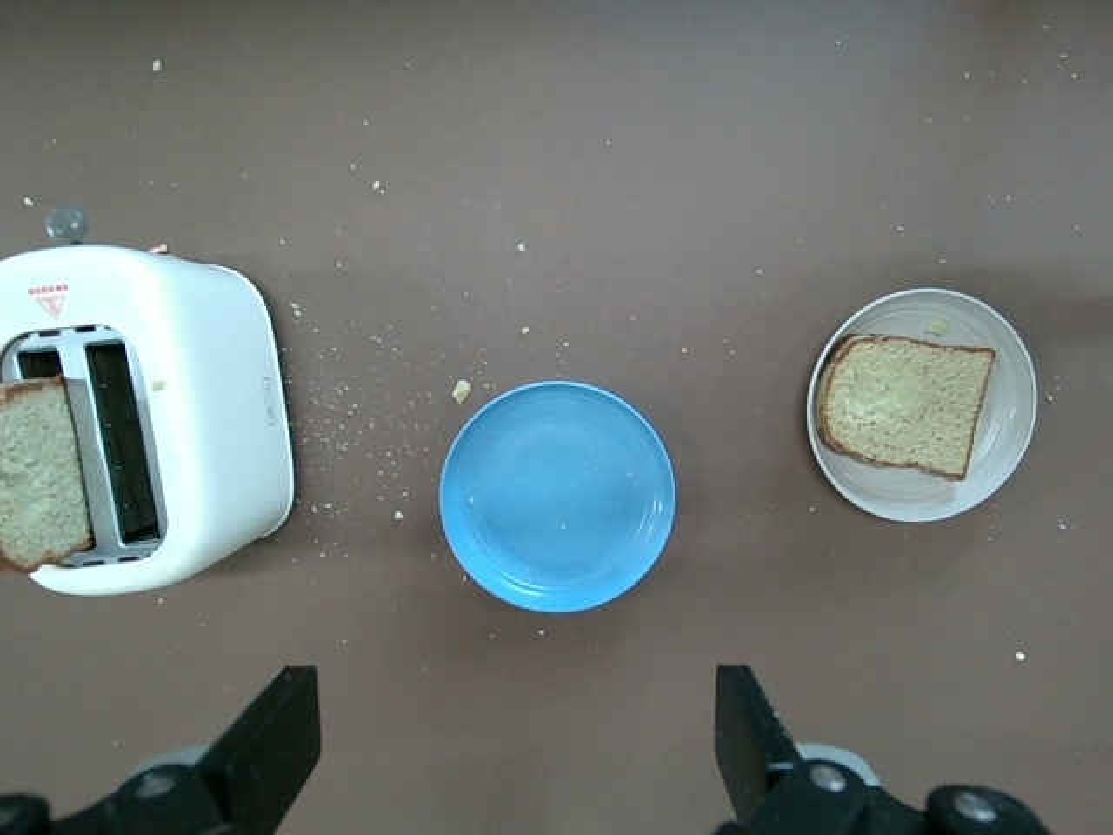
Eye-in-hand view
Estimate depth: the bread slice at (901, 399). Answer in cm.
Around 56.7 cm.

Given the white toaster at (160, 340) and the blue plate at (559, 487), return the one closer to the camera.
The white toaster.

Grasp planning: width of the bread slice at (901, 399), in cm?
Around 13.9 cm.

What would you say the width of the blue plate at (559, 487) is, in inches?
Around 7.8 in.

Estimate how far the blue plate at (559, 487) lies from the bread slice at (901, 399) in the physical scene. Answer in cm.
Around 30.0 cm.

